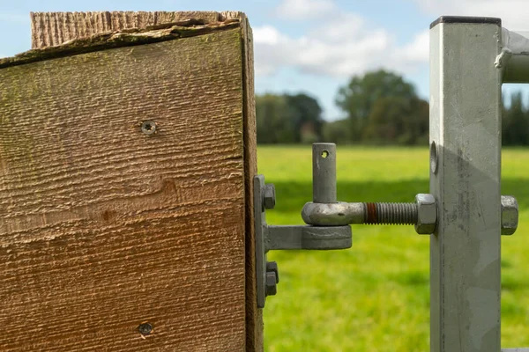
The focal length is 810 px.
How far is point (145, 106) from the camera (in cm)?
59.7
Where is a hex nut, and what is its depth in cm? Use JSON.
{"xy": [426, 214], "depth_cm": 65.8}
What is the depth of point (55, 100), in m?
0.594
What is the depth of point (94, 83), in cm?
59.6
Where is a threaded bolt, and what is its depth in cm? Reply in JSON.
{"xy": [391, 213], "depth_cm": 68.3}
